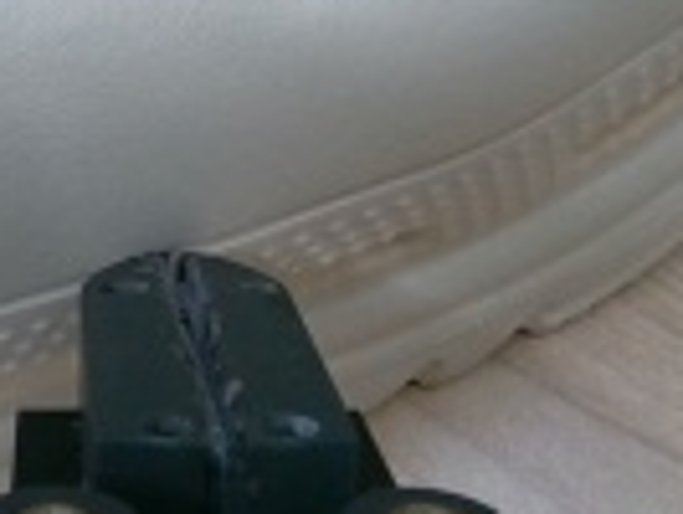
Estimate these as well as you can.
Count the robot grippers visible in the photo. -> One gripper
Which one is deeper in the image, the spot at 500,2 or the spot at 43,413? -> The spot at 500,2.
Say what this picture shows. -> A dark gripper is close to the side of a large pale object that looks like a clog or shoe, on a light wood-look floor.
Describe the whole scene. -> A blurry close-up shows a smooth, off-white object, probably a shoe, with a bumpy textured band and a ridged, sole-like edge curving up to the right. A dark gripper with a rough seam down its middle reaches in from the bottom left. A pale, wood-look surface is visible at the lower right.
